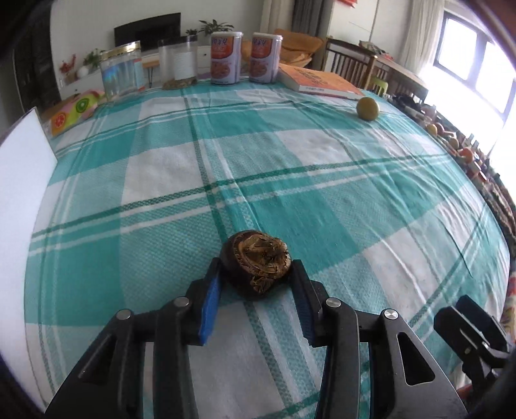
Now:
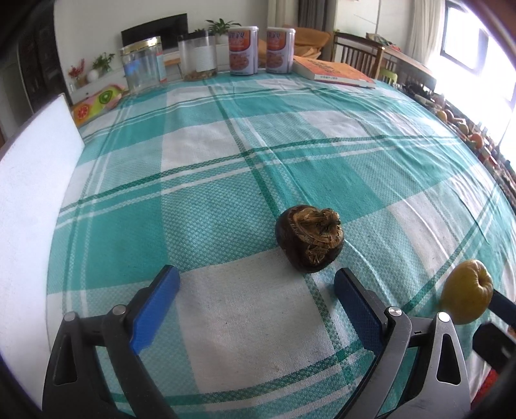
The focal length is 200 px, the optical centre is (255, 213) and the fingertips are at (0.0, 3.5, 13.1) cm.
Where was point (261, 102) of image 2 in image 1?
[236, 118]
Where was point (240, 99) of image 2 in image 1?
[214, 114]
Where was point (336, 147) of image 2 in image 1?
[312, 177]
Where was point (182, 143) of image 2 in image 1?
[145, 171]
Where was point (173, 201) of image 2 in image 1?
[131, 244]
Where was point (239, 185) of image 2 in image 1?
[196, 229]
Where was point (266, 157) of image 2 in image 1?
[229, 194]
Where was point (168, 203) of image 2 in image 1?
[125, 245]
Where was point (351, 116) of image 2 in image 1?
[334, 136]
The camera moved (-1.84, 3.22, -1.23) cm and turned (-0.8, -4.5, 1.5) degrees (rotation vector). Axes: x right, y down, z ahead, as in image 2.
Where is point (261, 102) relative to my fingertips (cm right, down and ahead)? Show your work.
Same point in image 1: (236, 118)
Lens distortion: too large to triangulate
Depth by eye ≈ 26.1 cm
Right of the camera ≈ 0.8 cm
Down from the camera ≈ -16.4 cm
From the fingertips = (right, down, depth) − fingertips = (0.8, -16.4, 26.1) − (0.0, 3.5, 13.1) = (0.8, -19.9, 13.0) cm
Would closing now pinch that exact spot? no
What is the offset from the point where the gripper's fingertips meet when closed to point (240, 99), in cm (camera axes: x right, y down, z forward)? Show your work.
Same point in image 1: (214, 114)
Lens distortion: too large to triangulate
Depth by eye ≈ 26.7 cm
Right of the camera ≈ -2.3 cm
Down from the camera ≈ -17.3 cm
From the fingertips = (right, down, depth) − fingertips = (-2.3, -17.3, 26.7) − (0.0, 3.5, 13.1) = (-2.3, -20.8, 13.6) cm
Would closing now pinch that exact spot? no
